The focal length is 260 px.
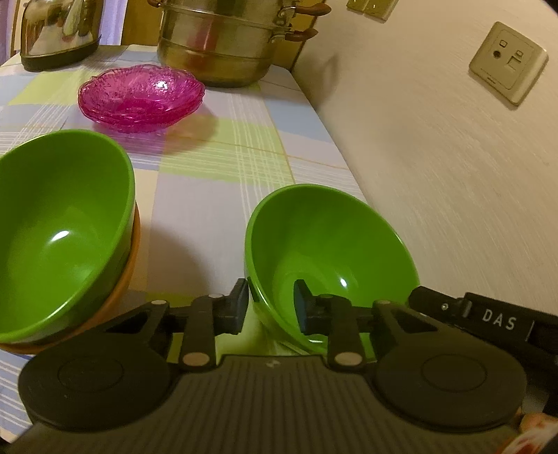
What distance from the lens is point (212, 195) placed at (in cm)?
28.8

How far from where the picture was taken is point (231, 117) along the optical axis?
407 millimetres

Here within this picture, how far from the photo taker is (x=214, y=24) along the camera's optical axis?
35.2cm

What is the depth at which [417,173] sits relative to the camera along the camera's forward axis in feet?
1.002

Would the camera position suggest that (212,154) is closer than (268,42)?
Yes

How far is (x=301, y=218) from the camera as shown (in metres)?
0.225

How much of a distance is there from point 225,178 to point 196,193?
0.046 m

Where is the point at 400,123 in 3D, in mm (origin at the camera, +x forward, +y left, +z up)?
(332, -190, 145)

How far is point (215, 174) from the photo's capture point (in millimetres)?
311

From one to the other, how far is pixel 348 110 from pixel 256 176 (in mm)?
254

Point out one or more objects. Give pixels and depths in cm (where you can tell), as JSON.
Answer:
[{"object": "socket plate", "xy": [507, 63]}, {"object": "green bowl", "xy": [331, 251], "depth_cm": 23.9}, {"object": "cream wall", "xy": [435, 174], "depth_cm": 27.8}, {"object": "black housing marked DAS", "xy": [495, 320]}, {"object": "kettle", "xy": [59, 31]}, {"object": "steel steamer pot", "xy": [216, 45], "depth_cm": 38.5}]

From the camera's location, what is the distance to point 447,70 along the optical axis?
0.242m

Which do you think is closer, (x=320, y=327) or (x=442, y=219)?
(x=320, y=327)

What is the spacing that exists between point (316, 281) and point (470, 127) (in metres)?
0.252

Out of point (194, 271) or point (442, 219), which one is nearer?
point (194, 271)

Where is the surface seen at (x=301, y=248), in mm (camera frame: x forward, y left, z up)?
(235, -26, -25)

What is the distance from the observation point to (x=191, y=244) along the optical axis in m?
0.241

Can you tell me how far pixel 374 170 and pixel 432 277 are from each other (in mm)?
193
